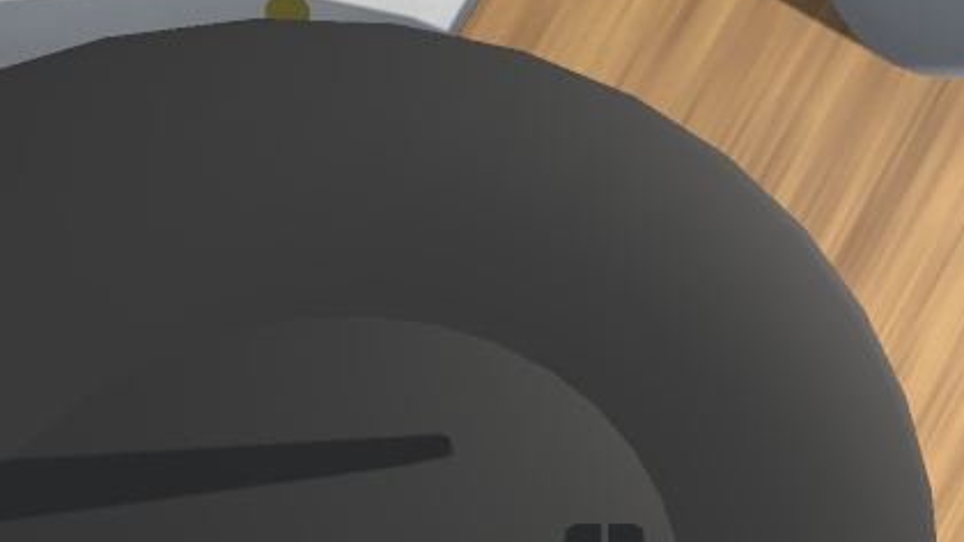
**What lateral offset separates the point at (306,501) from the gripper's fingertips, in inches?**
left by 2.3 in

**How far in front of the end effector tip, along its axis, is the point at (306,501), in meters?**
roughly 0.014 m

